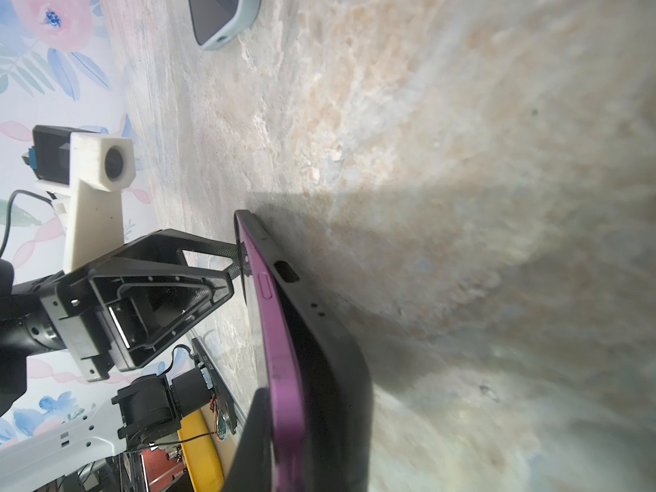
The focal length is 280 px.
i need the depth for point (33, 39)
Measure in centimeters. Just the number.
44.0
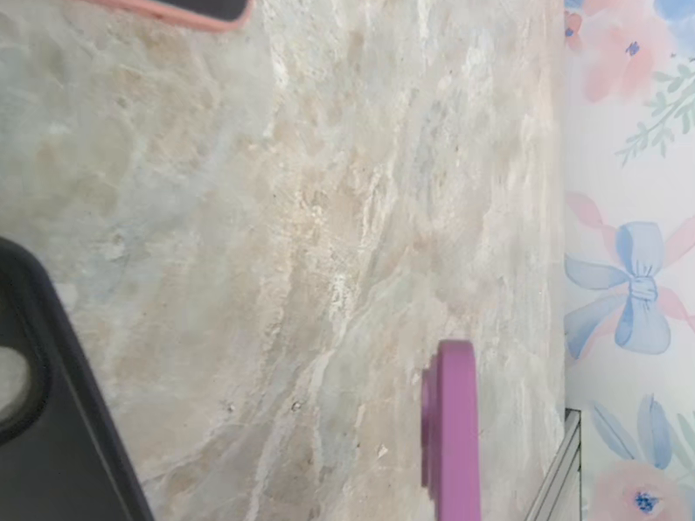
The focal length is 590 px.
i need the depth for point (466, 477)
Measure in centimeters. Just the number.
10.1
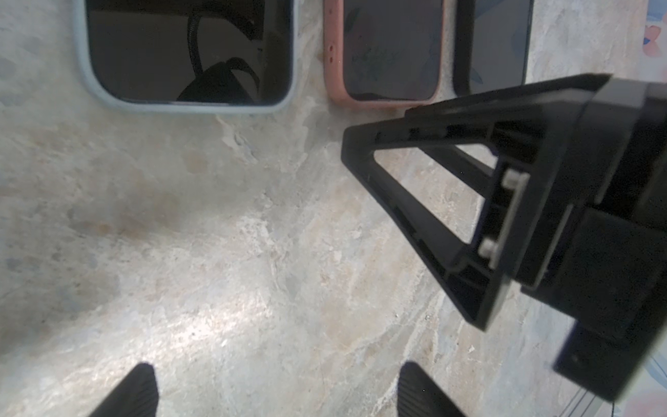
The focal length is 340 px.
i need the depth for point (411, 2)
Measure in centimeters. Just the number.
16.7
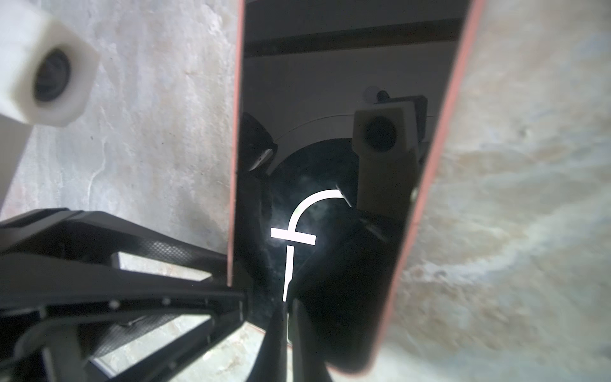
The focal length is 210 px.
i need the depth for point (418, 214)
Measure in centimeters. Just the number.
7.7
